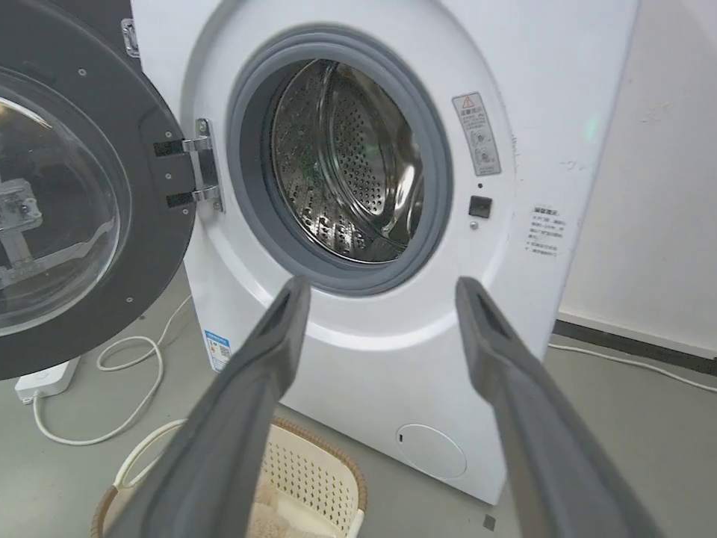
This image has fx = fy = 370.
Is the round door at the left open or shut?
The round door is open.
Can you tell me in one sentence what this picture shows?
A gripper's two dark fingers reach toward a white front-loading washing machine, with a cream basket holding some fabric on the grey floor below.
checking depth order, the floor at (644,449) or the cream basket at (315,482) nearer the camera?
the cream basket
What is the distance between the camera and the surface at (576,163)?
30.3 centimetres
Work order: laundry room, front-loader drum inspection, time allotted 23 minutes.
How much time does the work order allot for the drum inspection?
23 minutes
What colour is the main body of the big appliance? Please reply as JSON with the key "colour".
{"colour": "white"}
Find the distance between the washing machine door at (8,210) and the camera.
39.3 centimetres
